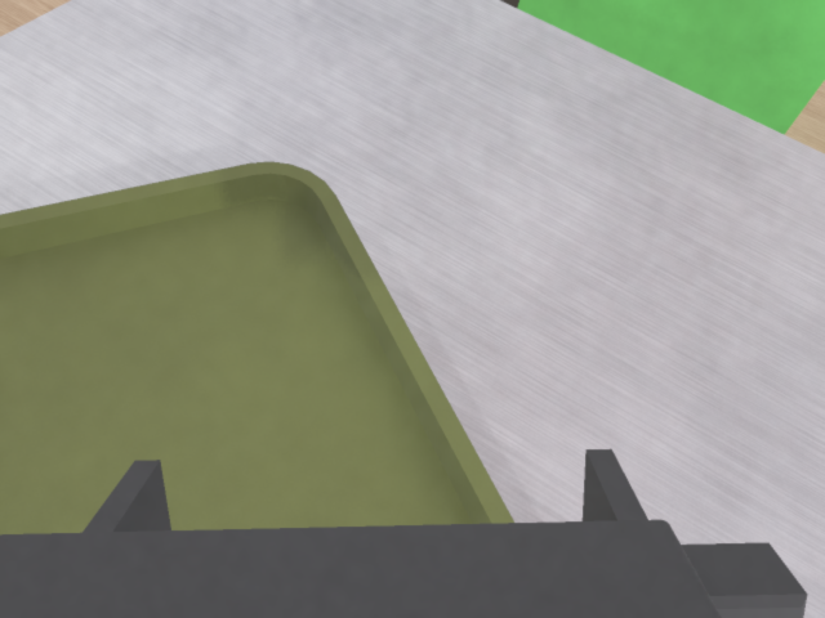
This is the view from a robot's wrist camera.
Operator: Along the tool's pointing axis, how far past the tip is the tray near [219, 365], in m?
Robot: 0.118
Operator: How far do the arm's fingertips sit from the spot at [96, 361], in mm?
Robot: 154
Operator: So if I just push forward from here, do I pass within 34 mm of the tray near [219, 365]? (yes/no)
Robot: No.
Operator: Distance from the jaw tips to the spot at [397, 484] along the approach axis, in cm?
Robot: 9.2
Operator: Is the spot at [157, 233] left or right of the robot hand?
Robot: left
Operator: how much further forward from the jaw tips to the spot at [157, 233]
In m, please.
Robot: 0.162
